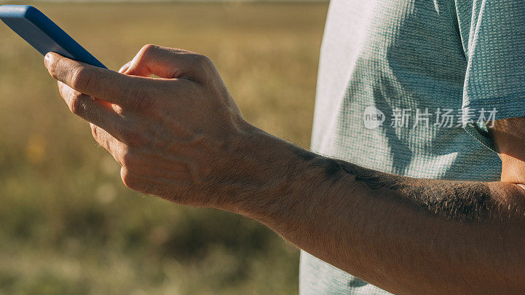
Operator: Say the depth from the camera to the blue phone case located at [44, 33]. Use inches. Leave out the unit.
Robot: 25.2
